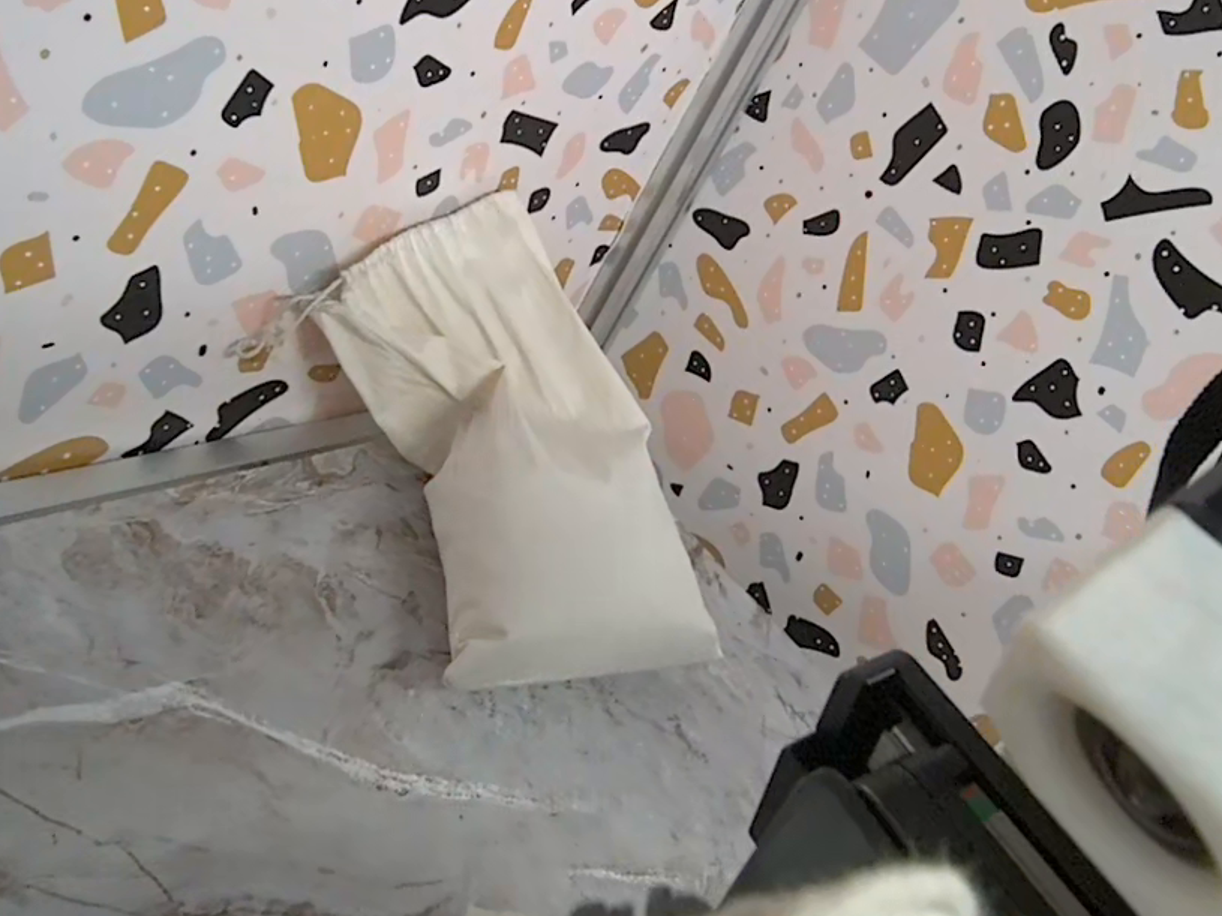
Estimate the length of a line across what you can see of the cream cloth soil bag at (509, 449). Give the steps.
Physical size ~ 27.1 cm
Opposite edges: (426, 224), (592, 673)
Size in pixels = sqrt((592 - 426)**2 + (673 - 224)**2) = 479 px
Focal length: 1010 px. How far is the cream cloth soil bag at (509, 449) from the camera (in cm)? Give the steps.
Distance = focal length * physical size / size in pixels = 1010 * 27.1 / 479 = 57.1 cm
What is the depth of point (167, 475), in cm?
55.4
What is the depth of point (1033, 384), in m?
0.711
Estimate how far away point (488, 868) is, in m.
0.467
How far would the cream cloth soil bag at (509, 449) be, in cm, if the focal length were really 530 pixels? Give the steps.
Distance = focal length * physical size / size in pixels = 530 * 27.1 / 479 = 30.0 cm
